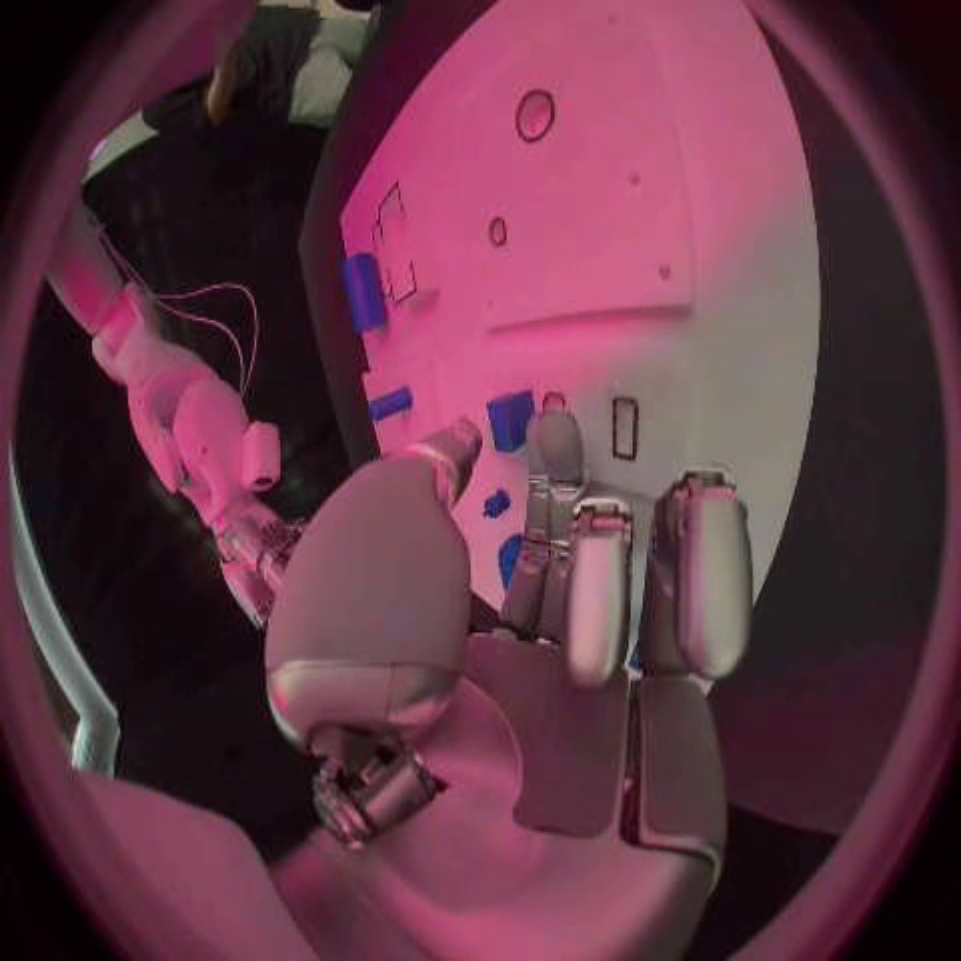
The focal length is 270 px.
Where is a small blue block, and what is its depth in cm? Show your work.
Position in the image: (361, 275)
Edges: (357, 254), (371, 329)
Size in the image = sqrt((371 - 357)^2 + (329 - 254)^2) = 76 px
True size ≈ 6.1 cm
Depth = focal length * true size / size in the image = 270 * 6.1 / 76 = 21.7 cm
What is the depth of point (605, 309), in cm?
9.7
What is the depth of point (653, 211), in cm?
6.9
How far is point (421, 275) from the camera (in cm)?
16.1
